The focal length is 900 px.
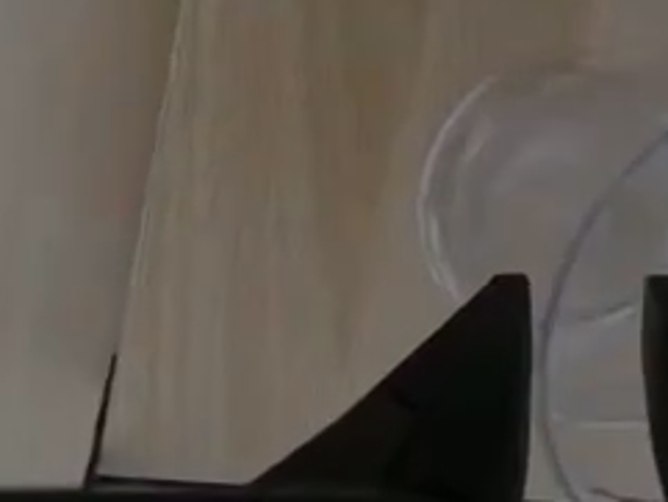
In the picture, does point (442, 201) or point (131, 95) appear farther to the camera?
point (131, 95)

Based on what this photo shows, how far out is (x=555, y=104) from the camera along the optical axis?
0.615 ft

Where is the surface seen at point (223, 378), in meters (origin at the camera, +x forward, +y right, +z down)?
(0.194, -0.021, 0.026)

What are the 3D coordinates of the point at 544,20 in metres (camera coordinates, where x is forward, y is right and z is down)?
(0.181, 0.044, -0.048)

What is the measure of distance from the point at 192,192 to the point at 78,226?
0.177ft

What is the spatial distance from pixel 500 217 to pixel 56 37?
107 millimetres

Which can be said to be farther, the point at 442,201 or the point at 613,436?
the point at 613,436

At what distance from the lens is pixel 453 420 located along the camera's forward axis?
0.229ft

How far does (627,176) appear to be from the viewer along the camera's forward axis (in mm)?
198

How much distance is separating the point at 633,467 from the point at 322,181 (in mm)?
113

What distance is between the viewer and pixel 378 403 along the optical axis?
0.243 feet

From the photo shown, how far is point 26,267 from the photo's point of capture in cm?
22.7

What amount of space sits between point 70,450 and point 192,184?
9.2cm

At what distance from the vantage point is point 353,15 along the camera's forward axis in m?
0.176

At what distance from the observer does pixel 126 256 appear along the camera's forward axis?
9.00 inches

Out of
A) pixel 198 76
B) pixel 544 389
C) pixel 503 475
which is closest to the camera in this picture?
pixel 503 475

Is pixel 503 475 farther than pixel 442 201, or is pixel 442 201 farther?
pixel 442 201

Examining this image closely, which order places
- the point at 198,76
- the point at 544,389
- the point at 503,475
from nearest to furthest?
1. the point at 503,475
2. the point at 198,76
3. the point at 544,389

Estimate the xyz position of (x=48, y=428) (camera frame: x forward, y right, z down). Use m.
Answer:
(0.238, -0.067, 0.042)

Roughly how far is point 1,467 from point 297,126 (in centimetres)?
11.9

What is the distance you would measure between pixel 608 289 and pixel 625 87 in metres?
0.049

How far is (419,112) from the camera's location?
183 millimetres

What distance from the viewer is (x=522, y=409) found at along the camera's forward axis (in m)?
0.085
